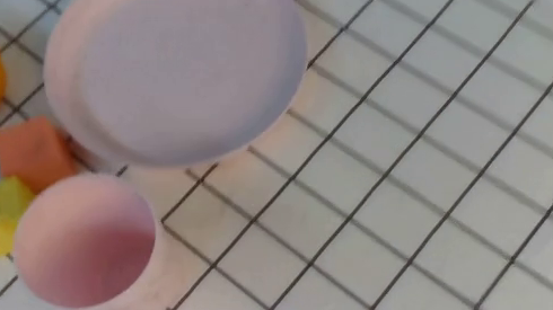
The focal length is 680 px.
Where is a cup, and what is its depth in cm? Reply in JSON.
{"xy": [84, 241], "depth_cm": 42.7}
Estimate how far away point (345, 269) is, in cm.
45.8
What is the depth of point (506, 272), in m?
0.45
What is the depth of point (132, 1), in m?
0.55
